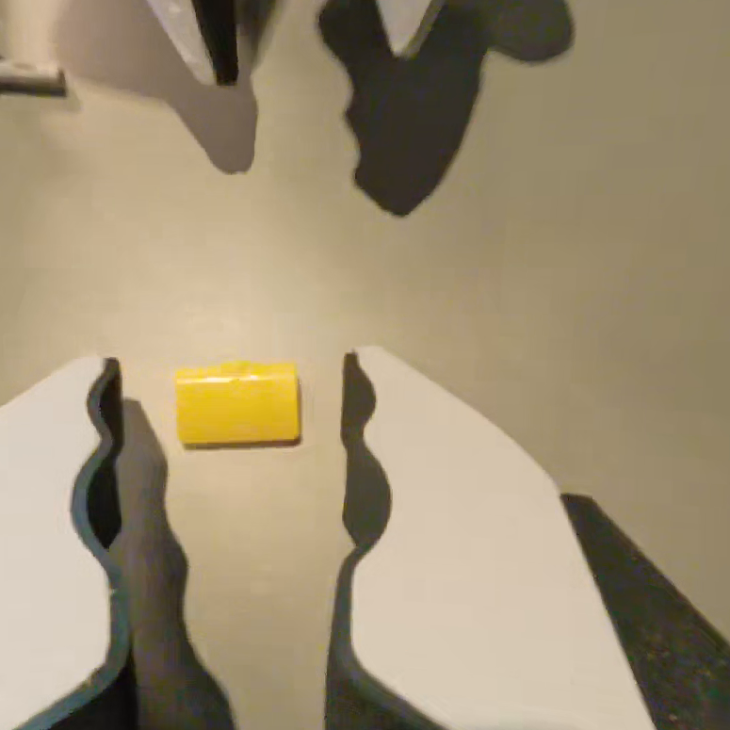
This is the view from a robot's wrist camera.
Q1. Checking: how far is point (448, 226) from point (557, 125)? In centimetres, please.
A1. 3.4 cm.

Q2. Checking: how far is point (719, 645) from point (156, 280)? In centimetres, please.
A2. 12.2 cm.

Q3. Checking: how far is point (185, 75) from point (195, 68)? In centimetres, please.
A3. 3.1 cm.

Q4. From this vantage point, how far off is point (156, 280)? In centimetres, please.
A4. 15.9 cm.

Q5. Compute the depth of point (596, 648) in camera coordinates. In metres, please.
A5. 0.077 m.

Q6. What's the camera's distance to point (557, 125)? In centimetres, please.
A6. 18.0 cm.

